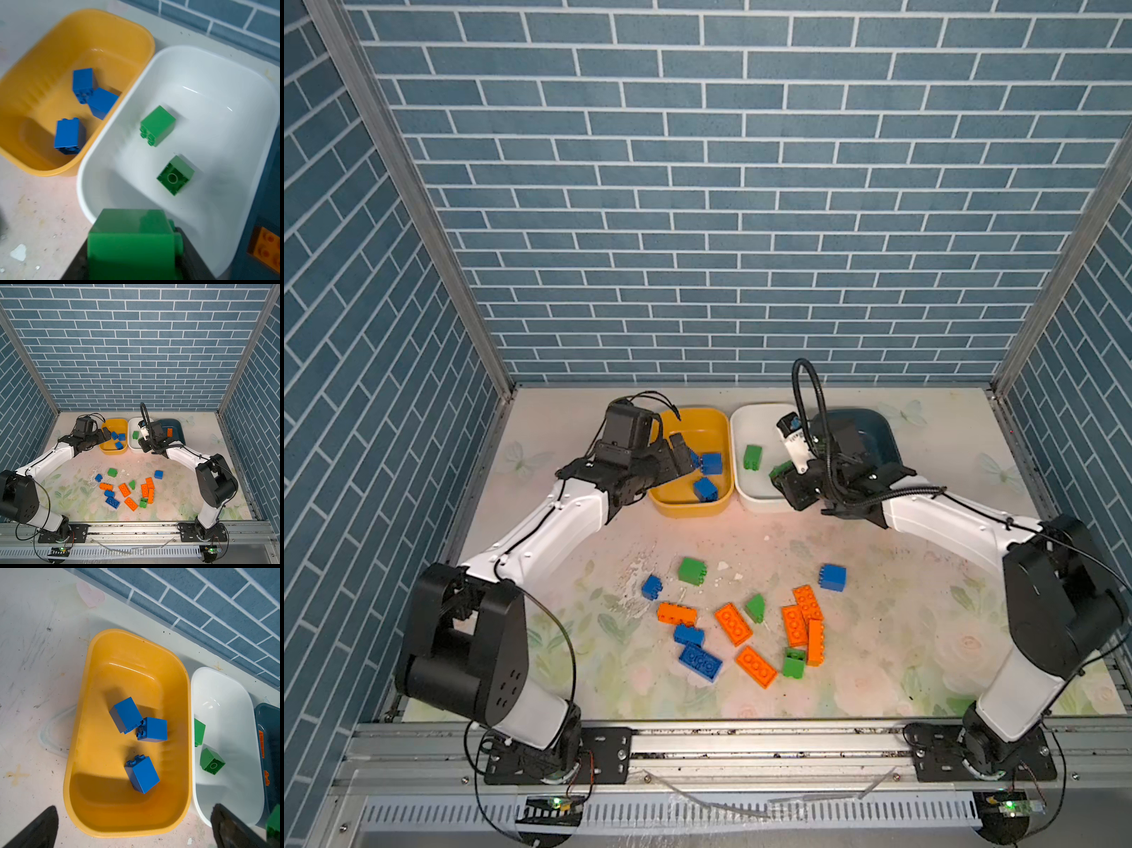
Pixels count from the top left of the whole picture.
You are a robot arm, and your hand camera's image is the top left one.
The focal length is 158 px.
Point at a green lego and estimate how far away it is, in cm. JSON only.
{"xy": [133, 242], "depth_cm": 6.8}
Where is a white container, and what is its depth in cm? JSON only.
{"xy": [233, 145], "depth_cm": 23.3}
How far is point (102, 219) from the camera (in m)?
0.083
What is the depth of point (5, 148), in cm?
18.6
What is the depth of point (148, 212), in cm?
9.3
